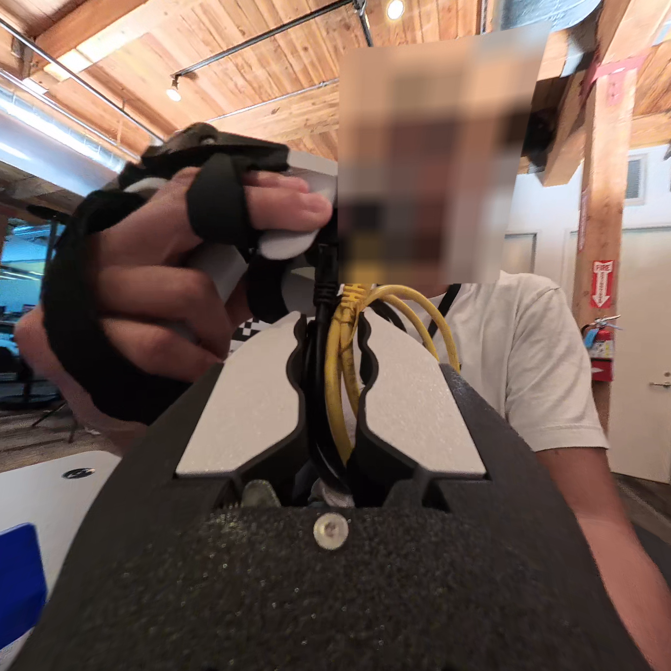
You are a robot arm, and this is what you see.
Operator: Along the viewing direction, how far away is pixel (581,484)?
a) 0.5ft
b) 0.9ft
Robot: b) 0.9ft
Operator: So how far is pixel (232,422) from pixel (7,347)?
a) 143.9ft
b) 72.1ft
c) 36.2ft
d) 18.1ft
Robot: d) 18.1ft
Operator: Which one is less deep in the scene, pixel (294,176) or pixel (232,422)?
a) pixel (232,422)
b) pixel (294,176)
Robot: a) pixel (232,422)
